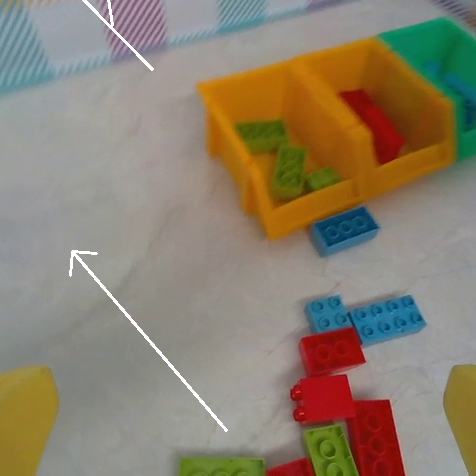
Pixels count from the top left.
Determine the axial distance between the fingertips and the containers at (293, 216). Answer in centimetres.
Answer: 28.0 cm
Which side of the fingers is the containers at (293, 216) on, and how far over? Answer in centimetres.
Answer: right: 4.4 cm
